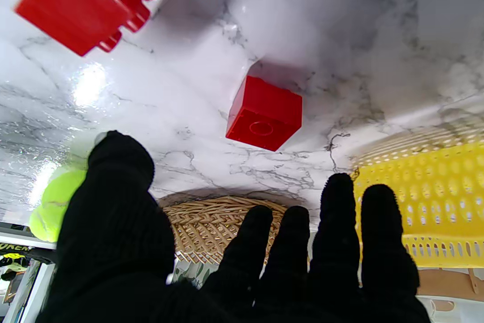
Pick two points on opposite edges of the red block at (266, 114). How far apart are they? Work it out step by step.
True span ≈ 3.4 cm
Opposite edges: (257, 146), (274, 86)
Span in pixels = √((274 - 257)² + (146 - 86)²) = 62 px
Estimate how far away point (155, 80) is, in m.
0.133
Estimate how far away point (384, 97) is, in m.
0.133
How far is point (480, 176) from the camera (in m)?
0.134
